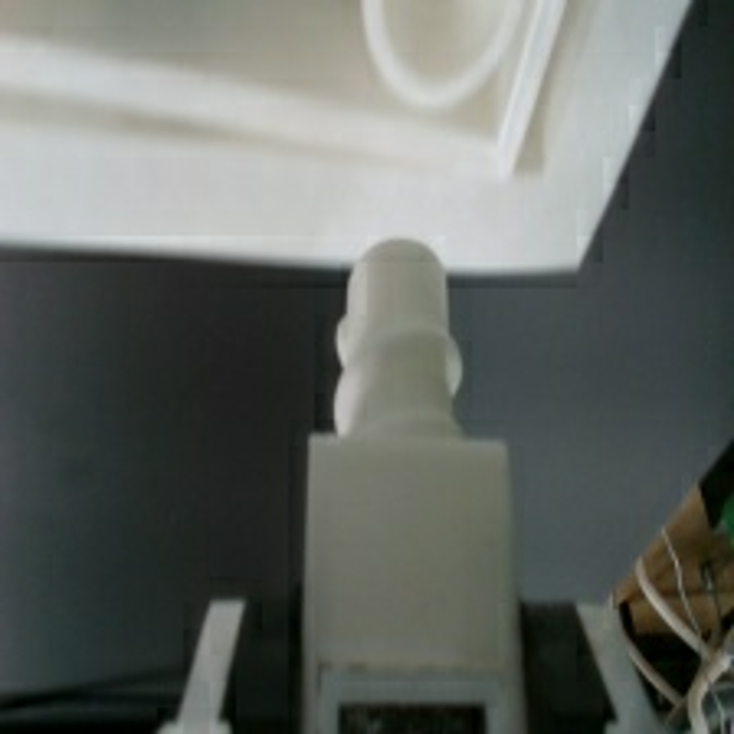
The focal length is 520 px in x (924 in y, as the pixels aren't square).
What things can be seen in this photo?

A pale gripper part with a ribbed, rounded tip, a white object with raised edges, a dark grey surface, and some cables beside something brown.

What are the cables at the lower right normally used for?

Carrying power or signals

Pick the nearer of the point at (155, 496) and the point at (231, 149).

Pretty sure it's the point at (231, 149).

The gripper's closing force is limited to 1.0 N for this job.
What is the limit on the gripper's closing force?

The closing force is limited to 1.0 N.

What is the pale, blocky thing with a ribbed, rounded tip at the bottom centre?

It looks like part of the gripper or tool that the camera is mounted on.

